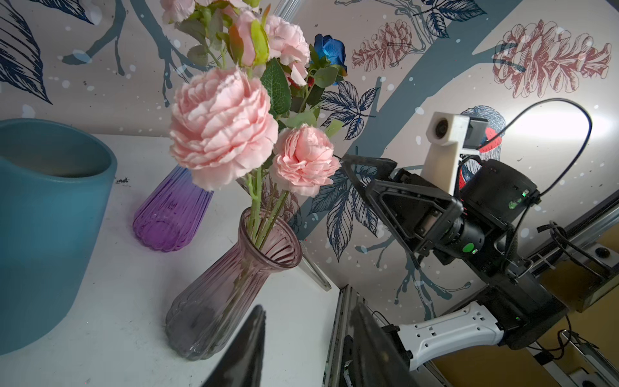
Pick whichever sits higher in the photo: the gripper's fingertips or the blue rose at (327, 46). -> the blue rose at (327, 46)
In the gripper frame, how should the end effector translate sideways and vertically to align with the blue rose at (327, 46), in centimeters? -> 3.6 right and 12.2 up
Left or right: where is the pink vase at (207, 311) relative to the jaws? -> left
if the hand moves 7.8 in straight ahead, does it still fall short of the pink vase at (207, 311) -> no
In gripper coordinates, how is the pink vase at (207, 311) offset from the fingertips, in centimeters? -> 13.6 left, 18.7 down and 13.8 forward
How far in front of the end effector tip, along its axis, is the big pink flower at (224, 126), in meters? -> 0.062
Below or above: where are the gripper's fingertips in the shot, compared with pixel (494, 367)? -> above
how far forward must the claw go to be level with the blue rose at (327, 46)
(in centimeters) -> 34.1
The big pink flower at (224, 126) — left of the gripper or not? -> yes
